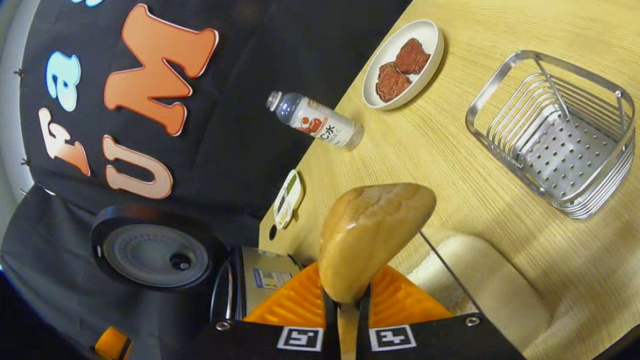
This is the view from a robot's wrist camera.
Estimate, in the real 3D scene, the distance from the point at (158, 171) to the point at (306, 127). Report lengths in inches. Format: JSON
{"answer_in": 24.6}

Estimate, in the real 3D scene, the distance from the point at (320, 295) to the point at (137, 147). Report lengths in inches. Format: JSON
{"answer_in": 33.7}

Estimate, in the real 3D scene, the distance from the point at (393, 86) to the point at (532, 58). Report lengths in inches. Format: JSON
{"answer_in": 9.6}

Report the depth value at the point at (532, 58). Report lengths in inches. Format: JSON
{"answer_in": 6.6}

